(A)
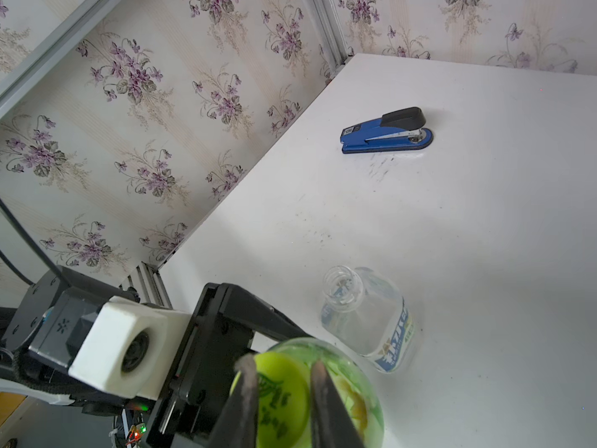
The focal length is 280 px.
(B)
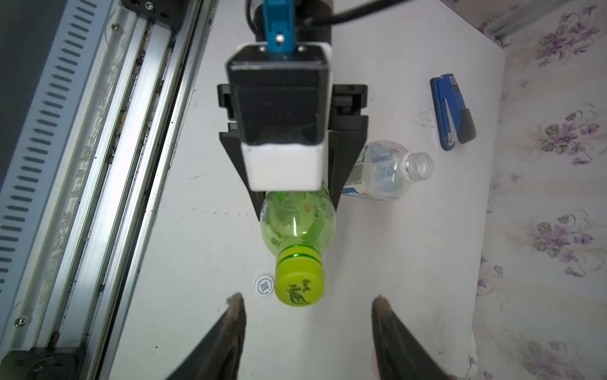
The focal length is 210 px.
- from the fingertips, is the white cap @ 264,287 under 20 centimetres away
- no
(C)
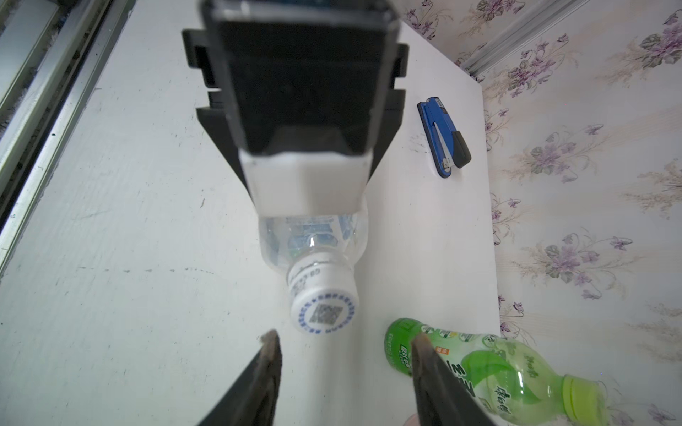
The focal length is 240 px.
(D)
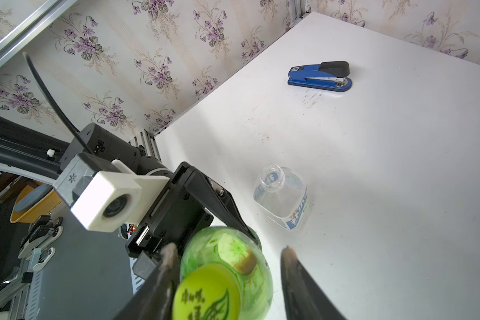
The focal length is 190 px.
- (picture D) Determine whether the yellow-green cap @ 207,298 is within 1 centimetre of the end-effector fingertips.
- no
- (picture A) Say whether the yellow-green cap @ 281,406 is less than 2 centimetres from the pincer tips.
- yes
